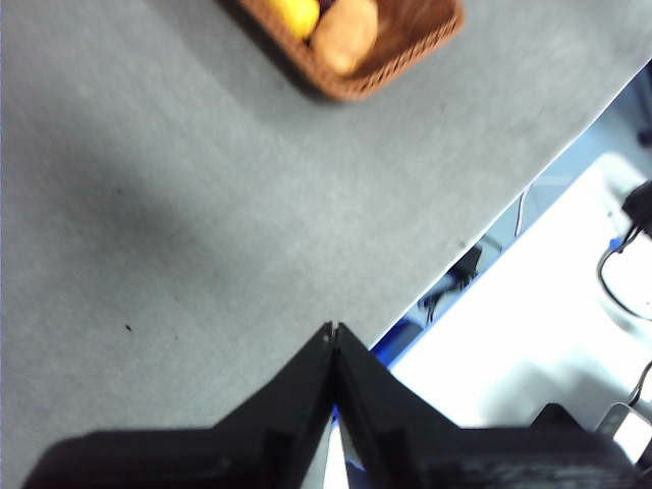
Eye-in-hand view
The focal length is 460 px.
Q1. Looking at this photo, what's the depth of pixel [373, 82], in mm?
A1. 442 mm

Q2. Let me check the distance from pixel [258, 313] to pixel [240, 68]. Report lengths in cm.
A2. 24.9 cm

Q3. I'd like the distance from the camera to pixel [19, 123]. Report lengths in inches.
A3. 15.9 in

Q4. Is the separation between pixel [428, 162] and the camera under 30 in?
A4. Yes

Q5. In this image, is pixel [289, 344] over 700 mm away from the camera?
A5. No

